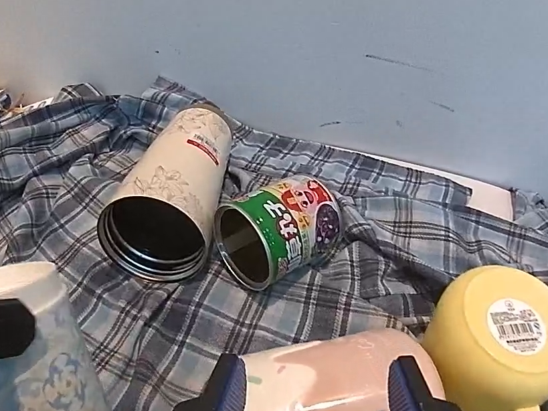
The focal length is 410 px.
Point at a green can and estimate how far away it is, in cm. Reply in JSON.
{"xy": [280, 227], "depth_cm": 26.8}
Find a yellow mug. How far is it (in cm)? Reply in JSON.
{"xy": [499, 339], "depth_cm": 18.2}
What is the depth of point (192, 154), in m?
0.30
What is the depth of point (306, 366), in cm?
17.9
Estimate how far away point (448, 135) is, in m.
0.41
